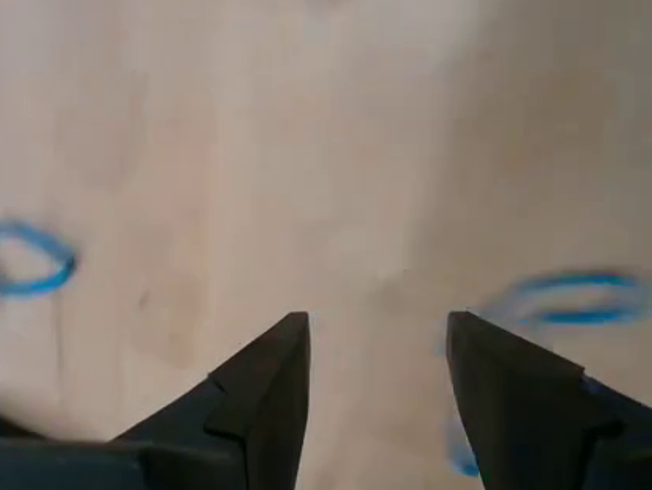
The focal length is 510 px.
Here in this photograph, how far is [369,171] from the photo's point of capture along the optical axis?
0.204 m

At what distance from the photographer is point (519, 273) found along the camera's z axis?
0.200 meters

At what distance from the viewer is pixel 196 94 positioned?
21.4 centimetres

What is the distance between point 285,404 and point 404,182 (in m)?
0.139

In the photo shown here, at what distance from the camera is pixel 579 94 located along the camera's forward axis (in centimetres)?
16.9

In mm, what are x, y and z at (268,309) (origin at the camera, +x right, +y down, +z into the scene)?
(-28, 31, 247)

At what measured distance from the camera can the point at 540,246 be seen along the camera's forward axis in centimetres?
19.4

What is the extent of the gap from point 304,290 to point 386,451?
0.325ft

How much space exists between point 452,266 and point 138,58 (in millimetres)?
159

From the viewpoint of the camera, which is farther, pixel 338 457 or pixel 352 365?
pixel 338 457

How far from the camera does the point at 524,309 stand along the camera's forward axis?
0.205 metres

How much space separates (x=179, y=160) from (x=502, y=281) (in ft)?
0.491

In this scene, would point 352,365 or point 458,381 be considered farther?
point 352,365

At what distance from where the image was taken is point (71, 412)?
0.335 meters

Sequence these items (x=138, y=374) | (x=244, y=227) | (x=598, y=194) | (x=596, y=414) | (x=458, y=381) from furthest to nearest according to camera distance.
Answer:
(x=138, y=374)
(x=244, y=227)
(x=598, y=194)
(x=458, y=381)
(x=596, y=414)

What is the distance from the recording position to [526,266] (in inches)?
7.81

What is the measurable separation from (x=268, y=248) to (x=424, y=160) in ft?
0.271

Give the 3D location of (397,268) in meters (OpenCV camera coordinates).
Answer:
(0.031, 0.010, 0.217)

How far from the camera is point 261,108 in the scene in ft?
0.681

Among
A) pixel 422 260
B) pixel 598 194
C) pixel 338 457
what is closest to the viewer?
pixel 598 194

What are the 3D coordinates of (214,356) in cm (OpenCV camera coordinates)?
(-6.0, 6.0, 27.2)

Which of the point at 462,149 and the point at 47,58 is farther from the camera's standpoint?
the point at 47,58

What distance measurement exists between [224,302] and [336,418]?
0.275 ft
